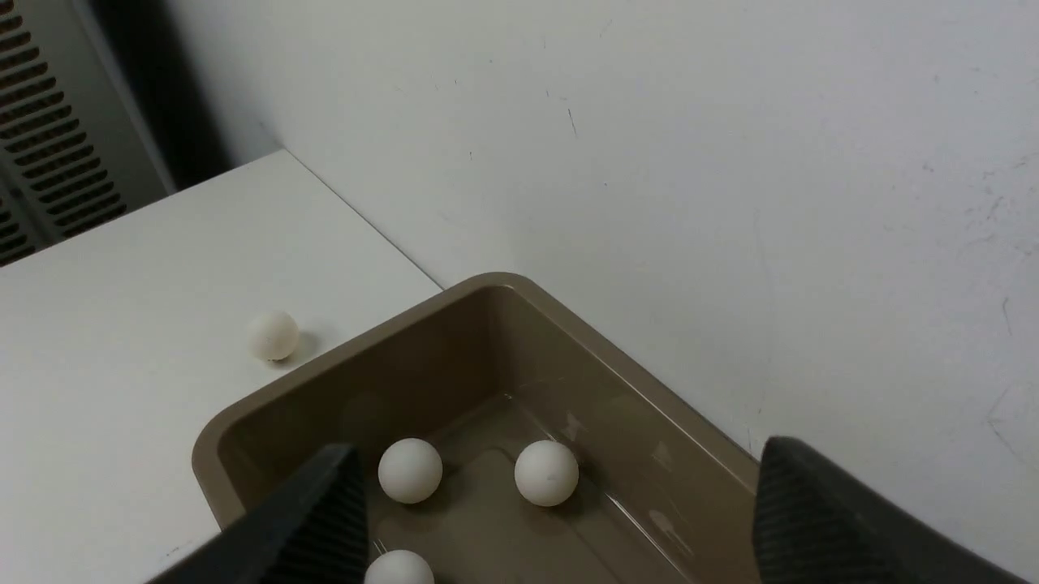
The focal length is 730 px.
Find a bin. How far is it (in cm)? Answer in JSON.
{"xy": [476, 438], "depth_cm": 51.9}
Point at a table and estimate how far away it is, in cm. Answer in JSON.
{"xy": [141, 357], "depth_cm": 59.6}
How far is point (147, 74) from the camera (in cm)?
103.5
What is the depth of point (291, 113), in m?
0.755
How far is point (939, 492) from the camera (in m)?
0.302
